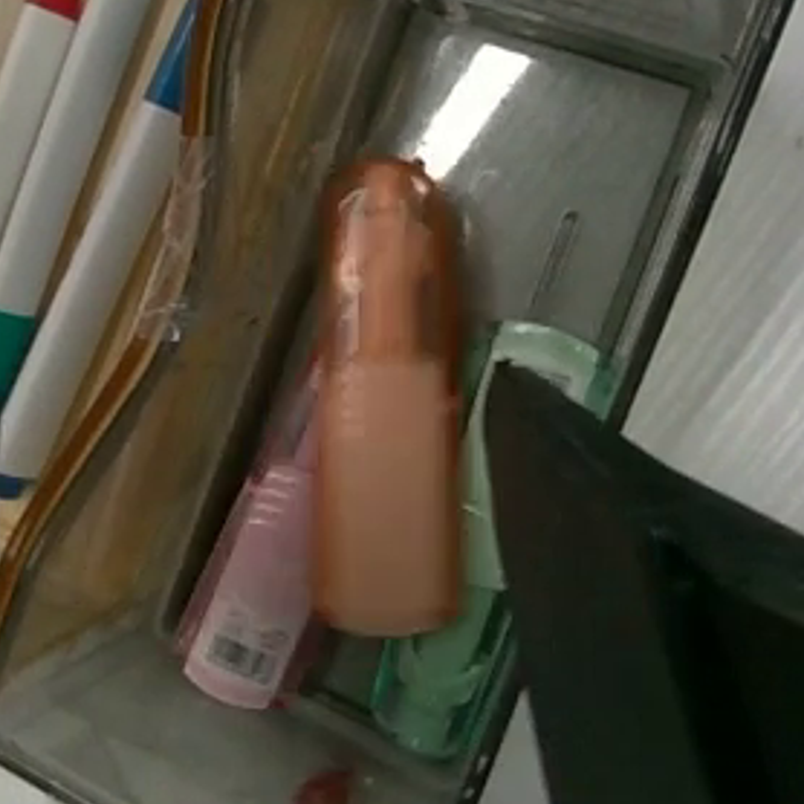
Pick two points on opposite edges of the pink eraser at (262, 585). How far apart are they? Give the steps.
True span ≈ 5.3 cm
Endpoints: (218, 701), (316, 444)
Apparent span = √((316 - 218)² + (701 - 444)²) = 275 px
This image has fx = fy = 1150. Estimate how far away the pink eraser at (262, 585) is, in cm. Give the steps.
Distance from the camera = focal length × true span / apparent span = 1150 × 5.3 / 275 = 22.2 cm
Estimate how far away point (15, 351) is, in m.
0.25
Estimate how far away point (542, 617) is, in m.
0.12
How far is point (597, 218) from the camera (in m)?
0.22
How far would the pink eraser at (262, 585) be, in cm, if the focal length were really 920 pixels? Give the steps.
Distance from the camera = focal length × true span / apparent span = 920 × 5.3 / 275 = 17.7 cm
